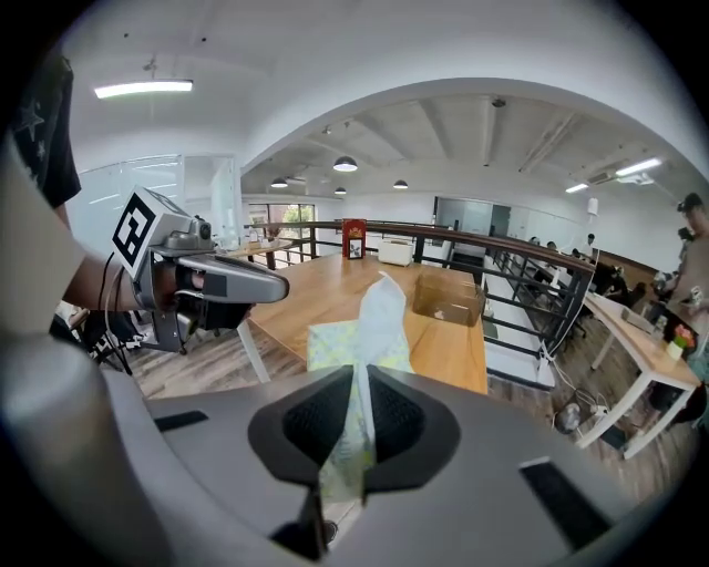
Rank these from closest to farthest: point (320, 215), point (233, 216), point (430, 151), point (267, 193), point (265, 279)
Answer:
point (265, 279)
point (233, 216)
point (430, 151)
point (267, 193)
point (320, 215)

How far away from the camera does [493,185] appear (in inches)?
179.19

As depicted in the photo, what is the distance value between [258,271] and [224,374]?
1.505 metres

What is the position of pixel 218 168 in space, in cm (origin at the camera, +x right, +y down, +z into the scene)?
(-326.8, -266.5, 284.5)

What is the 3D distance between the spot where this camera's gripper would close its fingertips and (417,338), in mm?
381

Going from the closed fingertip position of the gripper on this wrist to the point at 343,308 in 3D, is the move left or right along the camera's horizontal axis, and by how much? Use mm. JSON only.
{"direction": "left", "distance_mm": 38}

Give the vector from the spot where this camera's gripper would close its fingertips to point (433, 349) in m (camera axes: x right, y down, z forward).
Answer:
(0.203, 0.121, 0.282)

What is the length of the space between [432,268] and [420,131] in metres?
5.068

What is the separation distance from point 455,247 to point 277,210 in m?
7.757

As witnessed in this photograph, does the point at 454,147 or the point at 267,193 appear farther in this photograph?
the point at 267,193

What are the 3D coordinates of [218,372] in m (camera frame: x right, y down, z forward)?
(-1.125, 0.746, 1.036)

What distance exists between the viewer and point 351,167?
3328 millimetres

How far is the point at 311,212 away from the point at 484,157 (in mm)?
7259

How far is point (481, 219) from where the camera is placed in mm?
5447

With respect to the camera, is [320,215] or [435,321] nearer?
[435,321]

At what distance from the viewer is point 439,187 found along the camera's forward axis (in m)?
5.608

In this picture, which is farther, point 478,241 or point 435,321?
point 478,241

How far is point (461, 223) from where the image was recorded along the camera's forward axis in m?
5.947

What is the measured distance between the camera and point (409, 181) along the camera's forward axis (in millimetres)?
6027

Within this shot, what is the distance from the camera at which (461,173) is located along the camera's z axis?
5010 mm

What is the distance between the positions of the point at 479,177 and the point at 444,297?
7.090m

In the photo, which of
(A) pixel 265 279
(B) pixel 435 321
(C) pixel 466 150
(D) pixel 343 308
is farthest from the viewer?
(C) pixel 466 150

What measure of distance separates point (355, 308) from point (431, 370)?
0.316 meters

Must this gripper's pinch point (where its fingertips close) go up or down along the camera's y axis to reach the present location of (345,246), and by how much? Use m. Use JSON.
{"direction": "up", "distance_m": 0.313}

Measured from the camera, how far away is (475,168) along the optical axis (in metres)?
4.675

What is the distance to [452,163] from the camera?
16.497 ft

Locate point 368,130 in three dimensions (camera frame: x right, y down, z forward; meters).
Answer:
(0.319, -4.226, 3.738)
